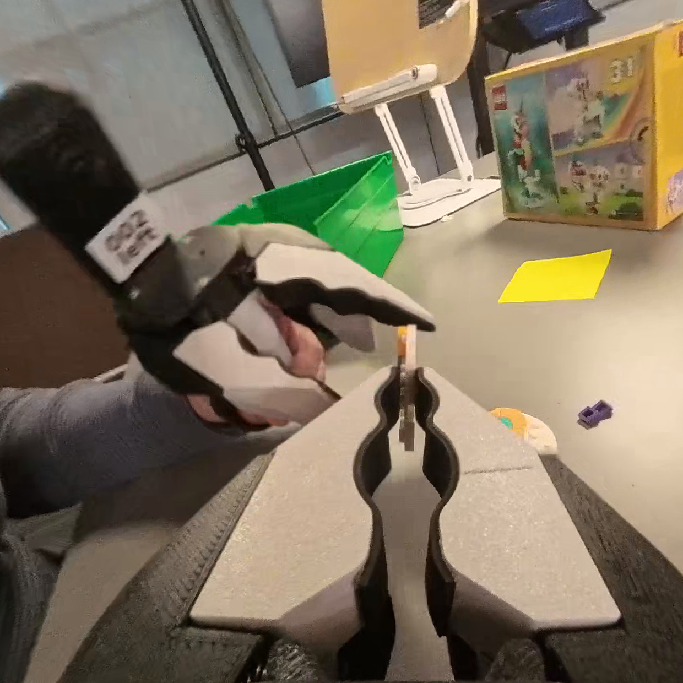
depth to point [292, 310] (inches) = 9.7
front-most of the yellow sheet seen at [555, 277], point [91, 251] = point [91, 251]
distance from the yellow sheet seen at [555, 277] to the yellow toy box seen at [595, 134] (inches) = 5.1
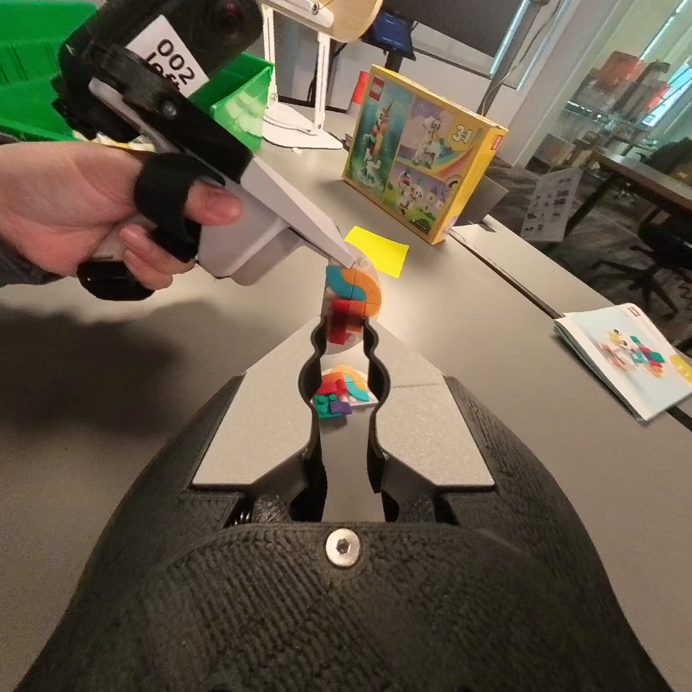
depth to the thin brick disc seen at [352, 296] (inches) = 5.9
front-most of point [257, 66], the grey table seen at [112, 374] = grey table seen at [112, 374]
distance from the thin brick disc seen at [352, 296] to the grey table seen at [112, 374] (inches) = 6.1
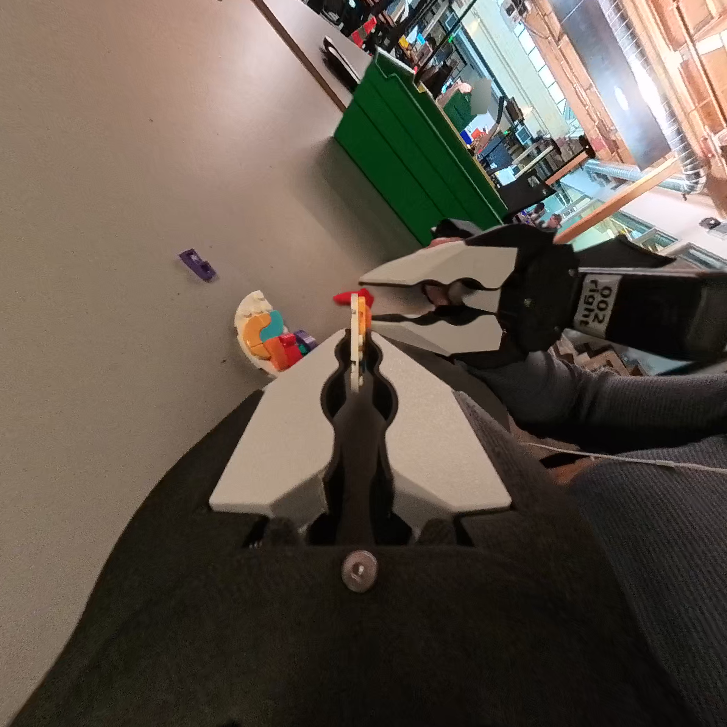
depth to point [280, 6] (inches) = 20.8
front-most of the green bin seen at [409, 157], the cream round plate seen at [357, 346] = cream round plate
distance from the grey-beige table seen at [118, 157] to the white half-round build seen at [264, 334] (inches) = 4.7
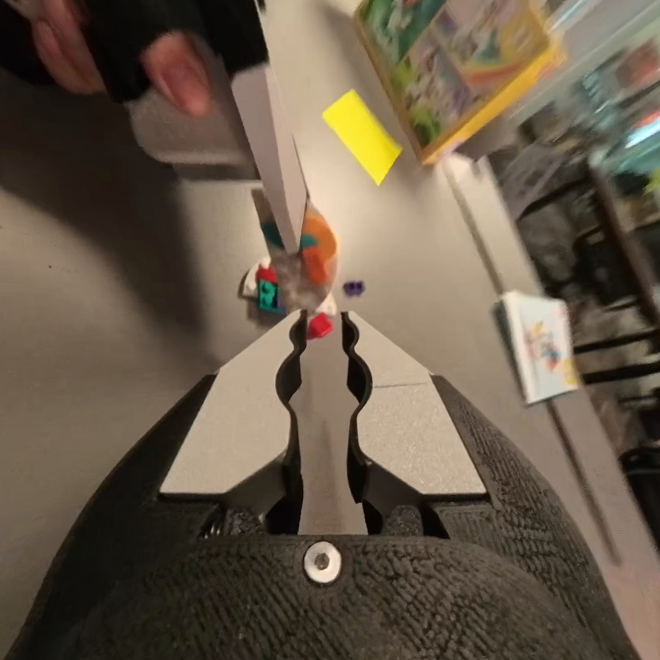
depth to the red brick seen at [318, 327] (inches) = 6.0
front-most of the yellow sheet seen at [361, 135], point [658, 66] = yellow sheet seen at [361, 135]
distance from the red brick seen at [318, 327] to the yellow sheet seen at [361, 135] (inches) = 9.9
